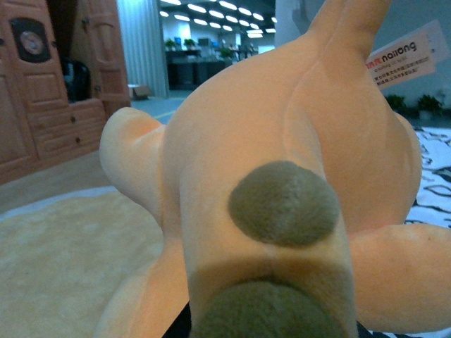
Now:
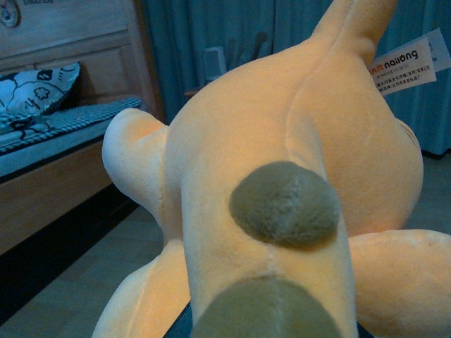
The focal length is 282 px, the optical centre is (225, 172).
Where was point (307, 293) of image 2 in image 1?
on the gripper
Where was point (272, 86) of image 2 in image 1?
moved
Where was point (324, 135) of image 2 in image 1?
moved
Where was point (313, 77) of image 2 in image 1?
moved
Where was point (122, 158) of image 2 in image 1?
moved
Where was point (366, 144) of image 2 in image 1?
moved
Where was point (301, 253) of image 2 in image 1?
moved
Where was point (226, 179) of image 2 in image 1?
moved
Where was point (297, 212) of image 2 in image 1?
moved
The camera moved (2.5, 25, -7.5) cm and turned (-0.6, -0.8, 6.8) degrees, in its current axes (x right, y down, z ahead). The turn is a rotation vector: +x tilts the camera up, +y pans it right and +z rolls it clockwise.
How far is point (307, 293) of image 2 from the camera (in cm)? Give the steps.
In image 1: it moves with the camera, so can't triangulate
Depth by eye ≈ 5.6 cm
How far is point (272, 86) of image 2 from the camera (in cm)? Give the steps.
In image 1: it moved, so can't triangulate
Depth by eye ≈ 10.4 cm
